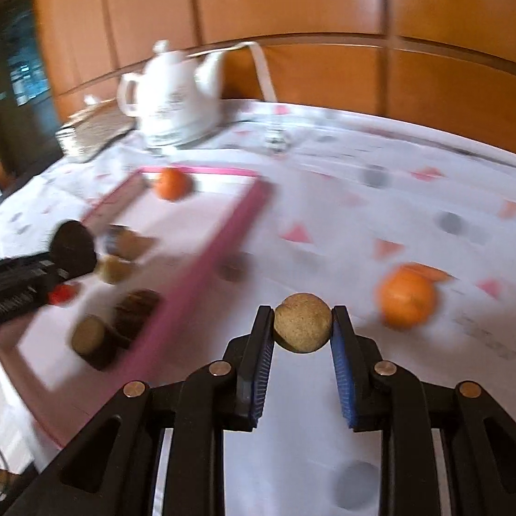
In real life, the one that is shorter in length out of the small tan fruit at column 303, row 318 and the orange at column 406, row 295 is the small tan fruit.
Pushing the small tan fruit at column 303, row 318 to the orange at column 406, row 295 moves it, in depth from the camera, farther
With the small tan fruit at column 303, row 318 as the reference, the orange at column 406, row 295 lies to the right in the picture.
